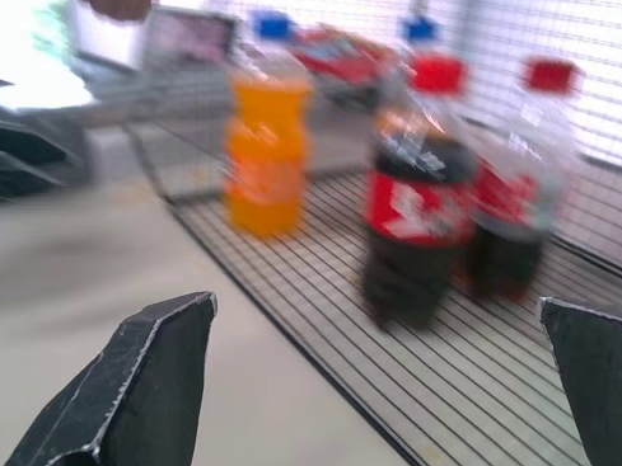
Can you tell me whether the surface at (313,278) or the surface at (429,202) is closer to the camera? Answer in a sentence.
That would be the surface at (429,202).
How far away from the viewer does the surface at (155,379) sit? Give it in inches. Round it. Tell me briefly.
About 3 in from the camera.
I need to know: is the surface at (262,180) over 8 in from the camera? Return a boolean.
true
dist the surface at (400,456) to the surface at (429,202)? Give it in inches. Round it. Tell me briefly.
Straight line: 5 in.
How far does the camera sit from the surface at (546,156)? Give it in inches. Round it. Tell me briefly.
12 in or so.
is the surface at (400,456) further away than 20 in from cam
Return a boolean.
false
Compute the depth of the surface at (615,465) in camera coordinates. Give it in inches. Round it. Answer in a sentence.
The surface at (615,465) sits about 3 in away.
